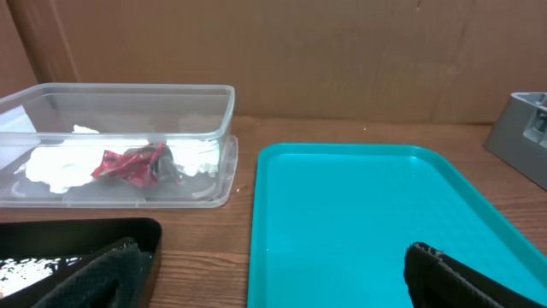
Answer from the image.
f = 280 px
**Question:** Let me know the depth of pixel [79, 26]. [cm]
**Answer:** 52.8 centimetres

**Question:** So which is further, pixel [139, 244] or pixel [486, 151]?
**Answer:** pixel [486, 151]

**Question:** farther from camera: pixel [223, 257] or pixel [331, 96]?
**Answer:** pixel [331, 96]

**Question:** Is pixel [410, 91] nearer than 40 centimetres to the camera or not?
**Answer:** no

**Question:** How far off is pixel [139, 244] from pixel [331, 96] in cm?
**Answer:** 45.1 centimetres

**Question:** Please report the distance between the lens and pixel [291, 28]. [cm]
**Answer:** 51.8 centimetres

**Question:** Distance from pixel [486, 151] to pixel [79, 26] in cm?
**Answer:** 80.4 centimetres

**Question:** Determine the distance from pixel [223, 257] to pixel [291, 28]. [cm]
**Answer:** 42.1 centimetres

